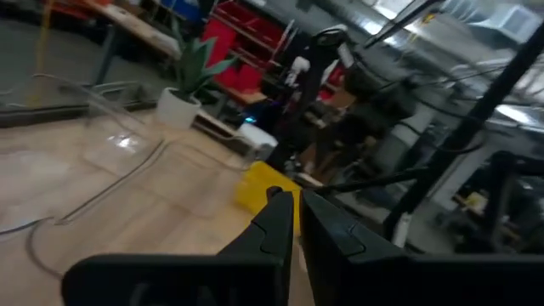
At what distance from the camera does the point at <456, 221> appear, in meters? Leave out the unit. 3.440
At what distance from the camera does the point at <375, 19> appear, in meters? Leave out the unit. 3.628
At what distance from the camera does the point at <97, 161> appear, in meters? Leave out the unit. 0.409
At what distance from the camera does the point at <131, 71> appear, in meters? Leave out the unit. 3.202
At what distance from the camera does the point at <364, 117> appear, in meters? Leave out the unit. 0.502
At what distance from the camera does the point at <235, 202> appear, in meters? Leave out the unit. 0.527
